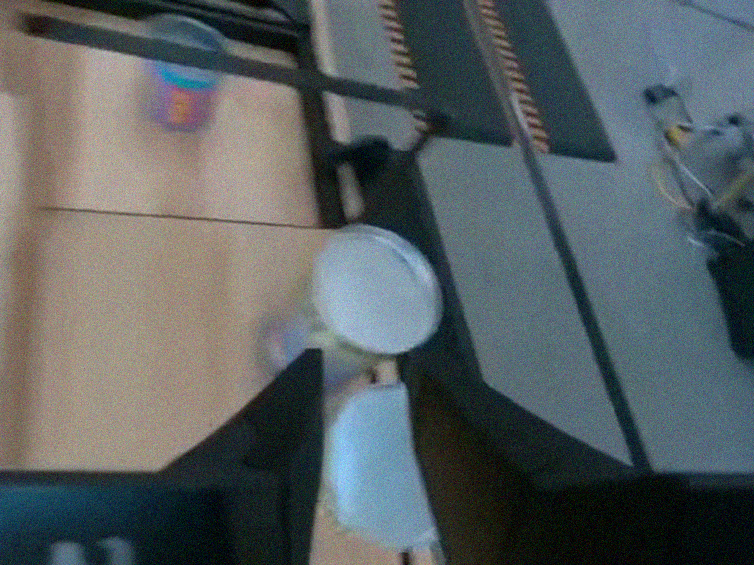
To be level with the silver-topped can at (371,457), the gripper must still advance 8cm.
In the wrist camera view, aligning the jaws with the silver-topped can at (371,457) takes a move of 1cm right and 9cm down.
